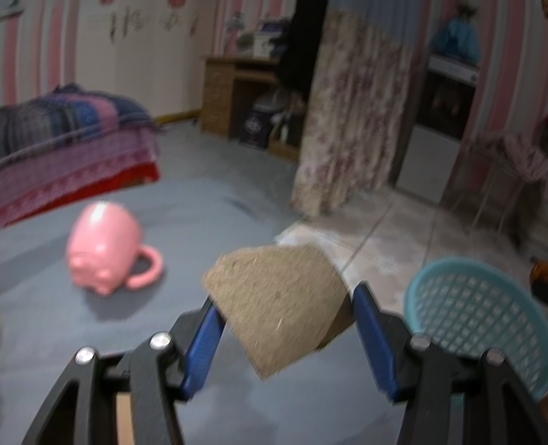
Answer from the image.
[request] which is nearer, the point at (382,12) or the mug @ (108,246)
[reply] the mug @ (108,246)
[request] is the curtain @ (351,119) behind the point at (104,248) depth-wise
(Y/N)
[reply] Y
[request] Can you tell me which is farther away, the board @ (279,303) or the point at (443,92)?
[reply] the point at (443,92)
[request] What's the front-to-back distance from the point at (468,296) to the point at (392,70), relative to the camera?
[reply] 32.2 inches
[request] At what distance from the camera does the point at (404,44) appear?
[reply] 43.1 inches
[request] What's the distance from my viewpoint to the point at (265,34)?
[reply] 75.5 inches
